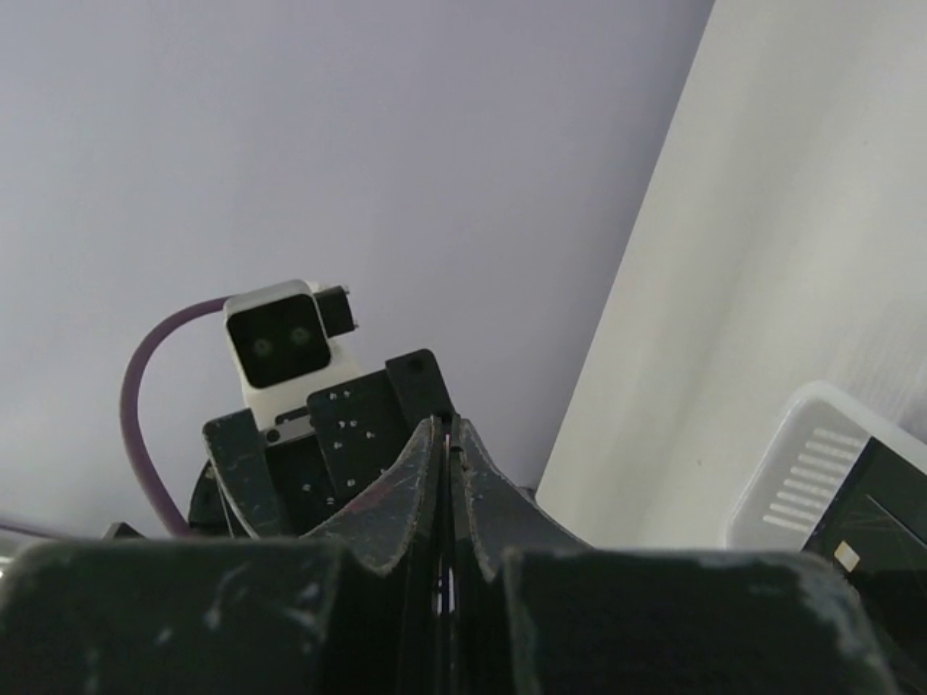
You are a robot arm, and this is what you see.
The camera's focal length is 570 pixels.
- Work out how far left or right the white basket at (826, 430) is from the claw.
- right by 17.3 cm
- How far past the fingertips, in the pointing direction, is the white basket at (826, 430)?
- 5.9 cm
